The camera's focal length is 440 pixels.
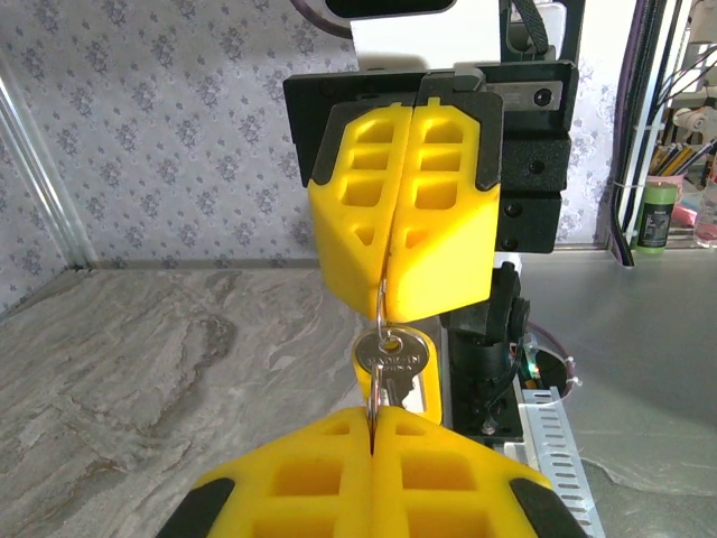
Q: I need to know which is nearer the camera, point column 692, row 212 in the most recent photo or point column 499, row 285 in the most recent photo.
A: The closer one is point column 499, row 285 in the most recent photo.
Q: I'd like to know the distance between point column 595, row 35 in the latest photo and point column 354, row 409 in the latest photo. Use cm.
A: Around 70.2 centimeters, point to point.
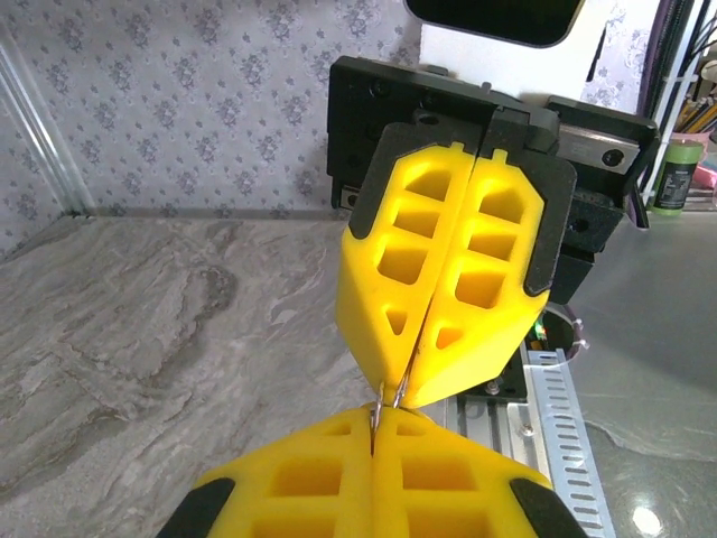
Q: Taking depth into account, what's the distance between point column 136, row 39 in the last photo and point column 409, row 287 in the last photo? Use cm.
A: About 78.3 centimeters.
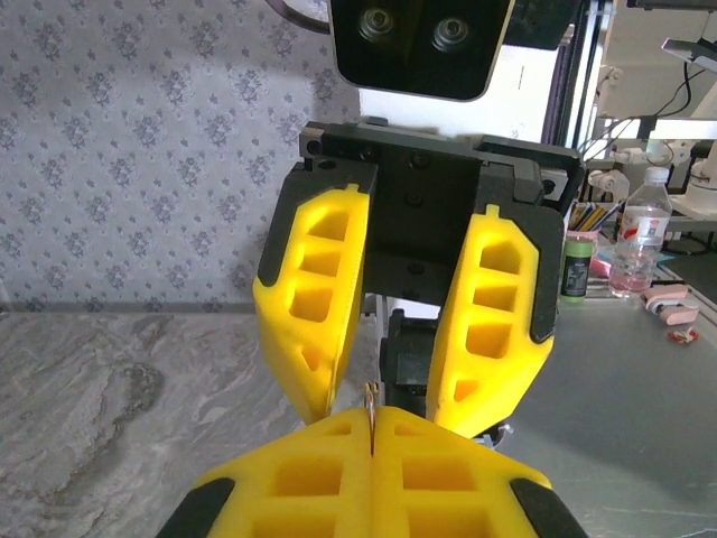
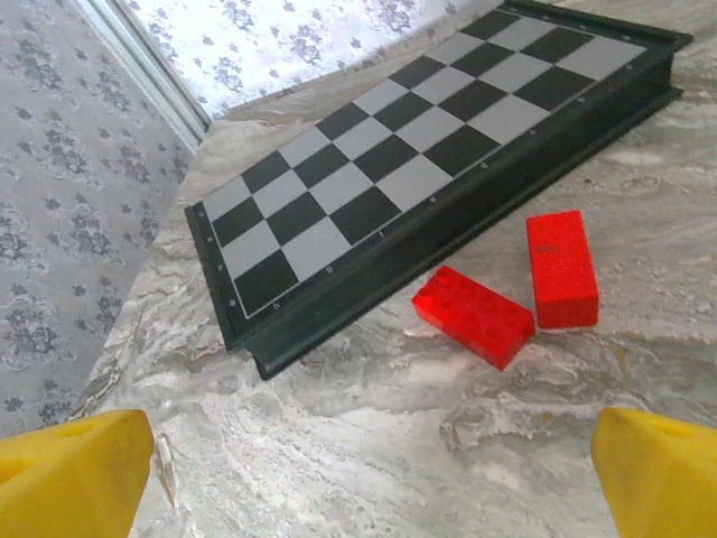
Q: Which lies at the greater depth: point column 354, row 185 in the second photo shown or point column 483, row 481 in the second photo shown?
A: Farther: point column 354, row 185 in the second photo shown
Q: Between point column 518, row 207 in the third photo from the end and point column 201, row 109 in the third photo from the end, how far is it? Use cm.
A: I'd say 74.9 centimeters.
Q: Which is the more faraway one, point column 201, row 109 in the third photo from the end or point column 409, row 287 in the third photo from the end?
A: Point column 201, row 109 in the third photo from the end is further.
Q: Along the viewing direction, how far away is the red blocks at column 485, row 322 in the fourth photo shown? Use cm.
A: Somewhere near 23.8 centimeters.
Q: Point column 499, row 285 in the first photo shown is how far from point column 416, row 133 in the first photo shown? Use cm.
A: It's about 32.7 centimeters.
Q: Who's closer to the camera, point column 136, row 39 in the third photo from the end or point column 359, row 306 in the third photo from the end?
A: Point column 359, row 306 in the third photo from the end, it seems.
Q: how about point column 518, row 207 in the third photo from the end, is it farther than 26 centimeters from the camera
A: no
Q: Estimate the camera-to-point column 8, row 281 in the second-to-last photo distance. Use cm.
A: Roughly 81.8 centimeters.
